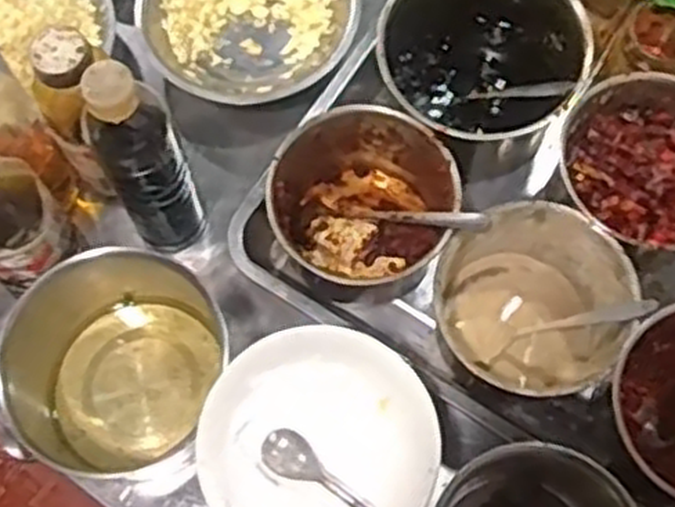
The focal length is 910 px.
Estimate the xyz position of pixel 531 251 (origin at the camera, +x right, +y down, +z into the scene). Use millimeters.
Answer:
(149, -2, 708)

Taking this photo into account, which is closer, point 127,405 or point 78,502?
point 127,405

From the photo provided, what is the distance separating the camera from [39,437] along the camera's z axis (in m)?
0.685

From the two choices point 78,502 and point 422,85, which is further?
point 78,502

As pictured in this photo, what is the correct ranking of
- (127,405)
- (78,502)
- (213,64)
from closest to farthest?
1. (127,405)
2. (213,64)
3. (78,502)

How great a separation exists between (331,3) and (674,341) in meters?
0.401

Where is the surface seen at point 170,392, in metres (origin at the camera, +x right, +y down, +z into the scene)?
(-0.131, 0.109, 0.713)

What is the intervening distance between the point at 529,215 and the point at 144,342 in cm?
31.5

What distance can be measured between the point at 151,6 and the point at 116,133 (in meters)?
0.246

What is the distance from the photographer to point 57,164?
0.739m

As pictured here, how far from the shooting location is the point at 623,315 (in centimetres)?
63.8

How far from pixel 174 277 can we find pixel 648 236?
0.370 metres

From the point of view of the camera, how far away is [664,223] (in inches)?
27.82

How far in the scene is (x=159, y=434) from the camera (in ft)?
2.326

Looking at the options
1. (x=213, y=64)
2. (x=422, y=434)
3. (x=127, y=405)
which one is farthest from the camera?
(x=213, y=64)

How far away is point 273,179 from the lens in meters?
0.665

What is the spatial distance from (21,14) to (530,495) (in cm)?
55.5

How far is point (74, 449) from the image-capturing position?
0.690 m

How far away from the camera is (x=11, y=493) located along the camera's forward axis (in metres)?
1.502

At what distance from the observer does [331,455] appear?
2.029ft

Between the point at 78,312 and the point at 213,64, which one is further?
the point at 213,64

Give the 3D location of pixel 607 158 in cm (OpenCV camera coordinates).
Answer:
(21.0, -7.4, 71.7)

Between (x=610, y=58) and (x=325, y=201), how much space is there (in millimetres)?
256
